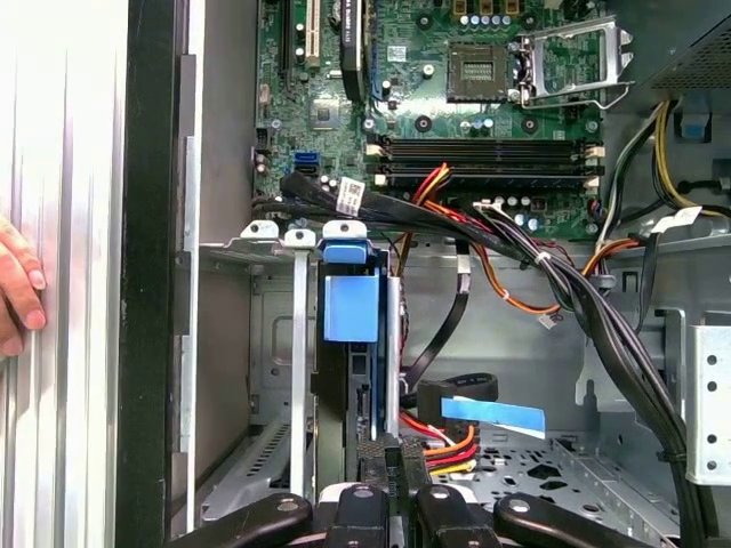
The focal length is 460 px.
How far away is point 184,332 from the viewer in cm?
17.1

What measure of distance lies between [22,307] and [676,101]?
48.3 cm

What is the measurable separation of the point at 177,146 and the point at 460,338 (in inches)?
9.28

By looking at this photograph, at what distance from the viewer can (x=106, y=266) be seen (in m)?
0.344

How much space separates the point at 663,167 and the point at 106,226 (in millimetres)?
395

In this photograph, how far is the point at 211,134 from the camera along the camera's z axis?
0.237 m

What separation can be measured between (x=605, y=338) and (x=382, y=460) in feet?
0.453

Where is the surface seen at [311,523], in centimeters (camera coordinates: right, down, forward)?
(-1.2, 5.4, 10.0)

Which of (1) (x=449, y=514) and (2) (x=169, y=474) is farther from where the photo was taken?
(2) (x=169, y=474)

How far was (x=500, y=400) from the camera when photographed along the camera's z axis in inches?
13.06

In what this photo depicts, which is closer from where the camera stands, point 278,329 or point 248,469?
point 248,469

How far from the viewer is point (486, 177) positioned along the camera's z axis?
0.965 feet

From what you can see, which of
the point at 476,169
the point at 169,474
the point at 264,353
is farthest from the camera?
the point at 264,353

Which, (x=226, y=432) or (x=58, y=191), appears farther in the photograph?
(x=58, y=191)

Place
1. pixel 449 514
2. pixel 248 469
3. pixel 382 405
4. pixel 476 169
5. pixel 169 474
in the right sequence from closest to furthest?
pixel 449 514 → pixel 169 474 → pixel 382 405 → pixel 248 469 → pixel 476 169

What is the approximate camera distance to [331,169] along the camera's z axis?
322 millimetres

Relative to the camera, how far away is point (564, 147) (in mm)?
310

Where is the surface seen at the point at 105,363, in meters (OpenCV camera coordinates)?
(-0.197, 0.065, 0.343)

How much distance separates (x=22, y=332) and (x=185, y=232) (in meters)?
0.268

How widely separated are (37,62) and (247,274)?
0.787 ft

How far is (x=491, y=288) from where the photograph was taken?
1.096 ft

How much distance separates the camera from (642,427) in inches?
10.63

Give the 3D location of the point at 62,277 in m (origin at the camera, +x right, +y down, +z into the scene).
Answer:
(-0.232, -0.001, 0.345)
